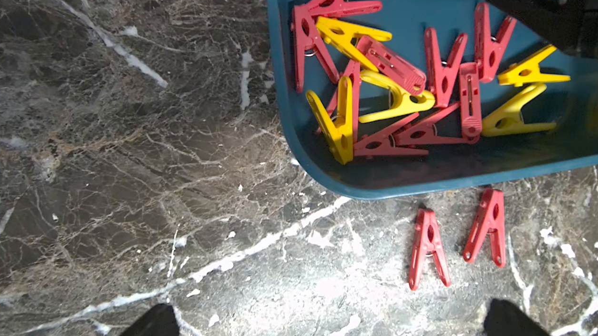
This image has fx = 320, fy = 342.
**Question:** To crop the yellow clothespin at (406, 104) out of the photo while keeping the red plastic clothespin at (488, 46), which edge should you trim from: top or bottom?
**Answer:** bottom

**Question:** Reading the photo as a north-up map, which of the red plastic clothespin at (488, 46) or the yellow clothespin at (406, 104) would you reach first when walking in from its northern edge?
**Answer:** the red plastic clothespin

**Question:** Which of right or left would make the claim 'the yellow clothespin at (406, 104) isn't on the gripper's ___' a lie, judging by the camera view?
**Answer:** right

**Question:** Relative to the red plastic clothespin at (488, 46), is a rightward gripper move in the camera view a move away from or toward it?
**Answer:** toward

